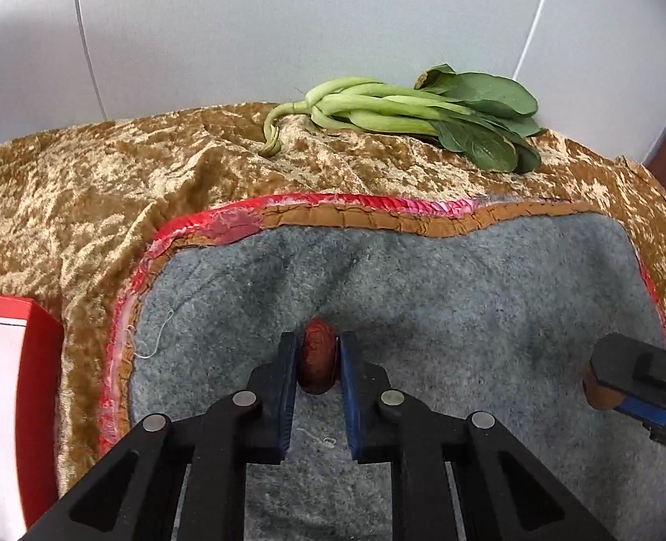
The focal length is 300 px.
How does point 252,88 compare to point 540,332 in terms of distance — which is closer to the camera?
point 540,332

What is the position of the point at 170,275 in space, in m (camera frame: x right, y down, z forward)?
(-0.071, 0.003, 0.118)

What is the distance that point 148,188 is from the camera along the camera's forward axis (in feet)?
0.494

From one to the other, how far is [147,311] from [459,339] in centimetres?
13.9

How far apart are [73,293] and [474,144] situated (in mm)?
279

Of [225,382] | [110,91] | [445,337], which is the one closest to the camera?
[225,382]

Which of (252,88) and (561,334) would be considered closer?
(561,334)

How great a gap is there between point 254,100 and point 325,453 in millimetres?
253

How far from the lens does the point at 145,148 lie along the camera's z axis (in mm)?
167

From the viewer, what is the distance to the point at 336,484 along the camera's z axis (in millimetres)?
97

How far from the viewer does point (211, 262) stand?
0.122 metres

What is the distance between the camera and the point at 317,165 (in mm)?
183

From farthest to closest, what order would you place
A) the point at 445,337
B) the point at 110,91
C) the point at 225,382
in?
the point at 110,91 → the point at 445,337 → the point at 225,382

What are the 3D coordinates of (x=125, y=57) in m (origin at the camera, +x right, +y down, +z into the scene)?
(-0.167, -0.174, 0.151)

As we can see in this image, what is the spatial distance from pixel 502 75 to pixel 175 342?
1.070 ft

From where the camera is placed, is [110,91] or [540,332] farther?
[110,91]

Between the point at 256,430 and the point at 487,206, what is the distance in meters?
0.178

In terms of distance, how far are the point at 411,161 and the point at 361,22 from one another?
0.392 feet

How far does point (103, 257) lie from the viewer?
12.2cm

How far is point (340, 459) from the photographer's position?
103mm

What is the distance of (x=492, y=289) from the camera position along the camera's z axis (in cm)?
13.9

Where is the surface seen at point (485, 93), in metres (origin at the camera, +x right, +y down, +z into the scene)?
(0.126, -0.141, 0.186)

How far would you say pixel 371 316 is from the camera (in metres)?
0.130
